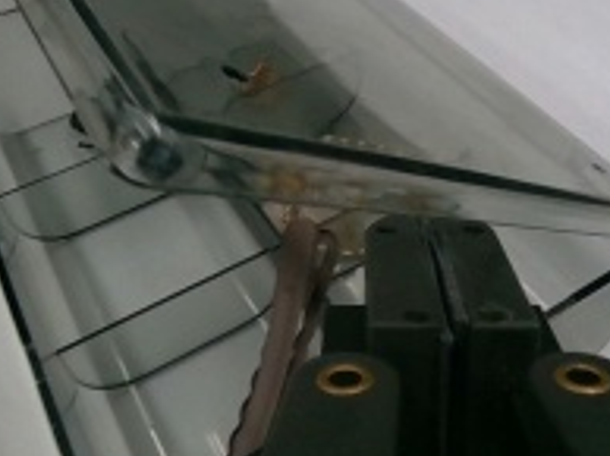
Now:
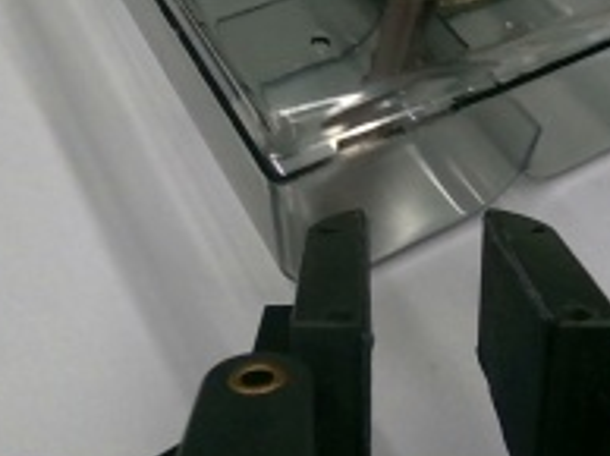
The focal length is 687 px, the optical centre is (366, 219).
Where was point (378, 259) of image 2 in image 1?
out of view
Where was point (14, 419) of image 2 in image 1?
out of view
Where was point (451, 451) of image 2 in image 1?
out of view
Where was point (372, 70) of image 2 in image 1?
[277, 338]
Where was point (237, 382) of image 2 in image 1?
on the gripper
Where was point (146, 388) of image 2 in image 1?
out of view
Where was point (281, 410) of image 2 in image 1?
on the gripper
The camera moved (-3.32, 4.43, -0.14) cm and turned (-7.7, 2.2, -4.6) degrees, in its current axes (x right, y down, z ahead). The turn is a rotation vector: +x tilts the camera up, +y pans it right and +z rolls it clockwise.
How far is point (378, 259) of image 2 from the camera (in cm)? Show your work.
In image 1: out of view, so can't triangulate
Depth ≈ 15.5 cm
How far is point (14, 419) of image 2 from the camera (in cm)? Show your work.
In image 1: out of view, so can't triangulate
Depth ≈ 13.1 cm
